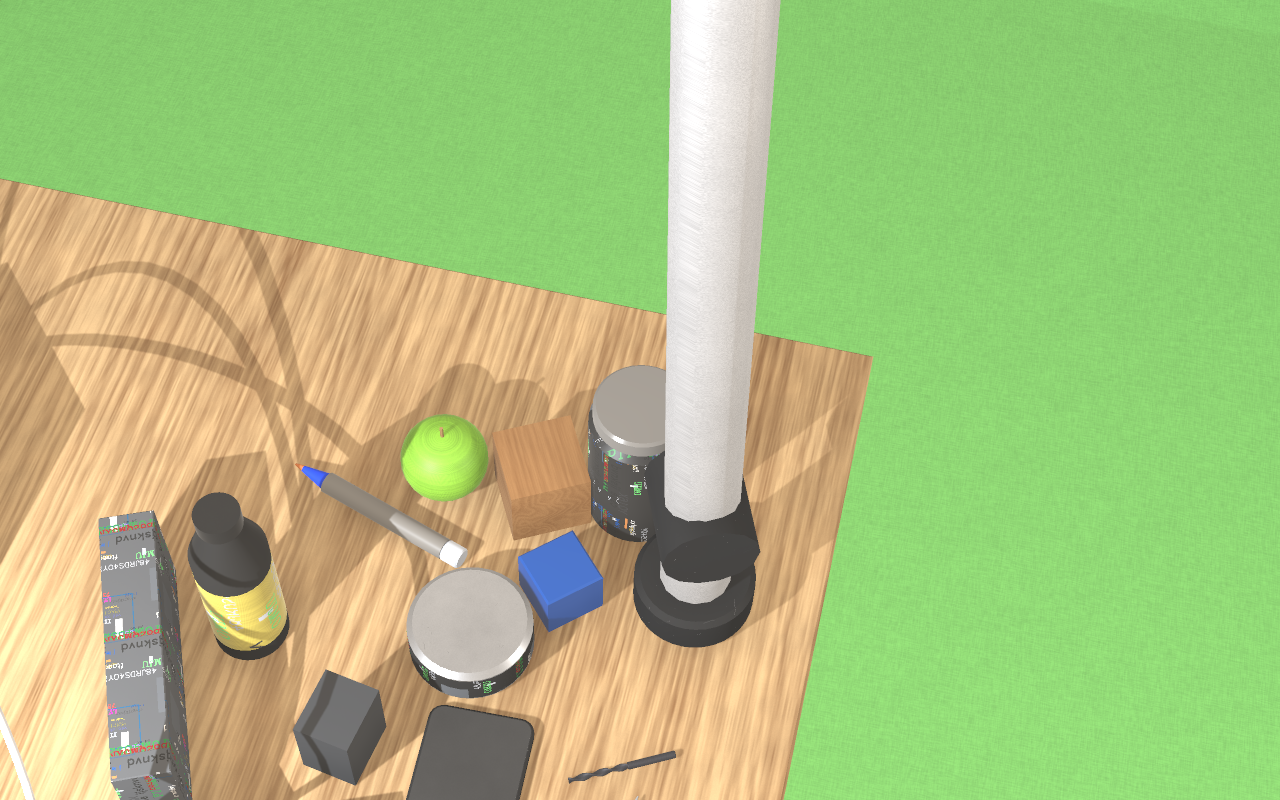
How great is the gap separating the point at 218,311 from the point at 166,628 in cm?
30.6

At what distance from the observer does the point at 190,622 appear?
131.3cm

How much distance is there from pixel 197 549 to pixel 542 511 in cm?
24.8

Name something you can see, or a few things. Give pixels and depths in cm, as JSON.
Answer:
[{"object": "marker", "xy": [387, 516], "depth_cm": 134.6}, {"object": "block", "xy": [340, 727], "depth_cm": 121.2}]

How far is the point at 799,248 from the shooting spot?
7.952 feet

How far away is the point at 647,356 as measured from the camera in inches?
56.89

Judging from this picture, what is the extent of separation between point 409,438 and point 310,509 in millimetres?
92

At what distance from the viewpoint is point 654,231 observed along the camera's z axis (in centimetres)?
243.3

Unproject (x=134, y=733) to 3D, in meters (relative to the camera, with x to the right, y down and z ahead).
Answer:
(-0.311, 0.205, 1.177)

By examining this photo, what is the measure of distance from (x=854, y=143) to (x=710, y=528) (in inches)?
55.60

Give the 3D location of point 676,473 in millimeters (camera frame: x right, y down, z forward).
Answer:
(22, 45, 1164)

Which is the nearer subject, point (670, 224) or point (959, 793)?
point (670, 224)

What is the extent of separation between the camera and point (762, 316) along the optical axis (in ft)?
7.754

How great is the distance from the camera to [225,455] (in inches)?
54.62

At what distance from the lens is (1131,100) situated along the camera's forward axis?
2578 mm

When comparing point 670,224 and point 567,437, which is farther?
point 567,437

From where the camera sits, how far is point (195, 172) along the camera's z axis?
2467mm

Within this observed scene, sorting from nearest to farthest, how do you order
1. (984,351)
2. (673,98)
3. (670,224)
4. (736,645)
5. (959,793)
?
(673,98) < (670,224) < (736,645) < (959,793) < (984,351)
